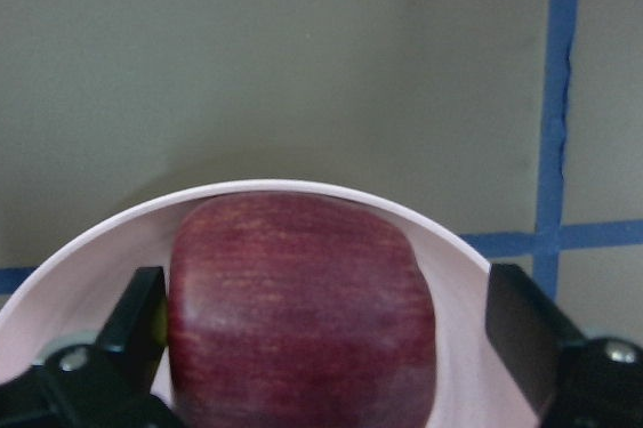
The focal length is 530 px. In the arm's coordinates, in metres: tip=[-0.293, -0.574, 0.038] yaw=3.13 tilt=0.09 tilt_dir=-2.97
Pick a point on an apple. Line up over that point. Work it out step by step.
Apple: at (299, 314)
Going straight down, the gripper lands at: (325, 281)
Error right in the picture ≈ -0.011 m
Error up in the picture ≈ 0.007 m (as if seen from straight overhead; perspective puts the point's pixel below the landing spot)
Picture right, in the arm's axes = (cos(yaw), sin(yaw)) = (cos(3.13), sin(3.13)) = (-1.000, 0.012)
Picture up, in the arm's axes = (-sin(yaw), cos(yaw)) = (-0.012, -1.000)
Move = error right × picture right + error up × picture up = -0.011 × (-1.000, 0.012) + 0.007 × (-0.012, -1.000) = (0.011, -0.007) m
Target = tip + move = (-0.293, -0.574) + (0.011, -0.007) = (-0.282, -0.581) m
Length of the move = √(0.011² + (-0.007)²) = 0.013 m
Already lined up (within 0.02 m)? 0.013 < 0.02, so yes
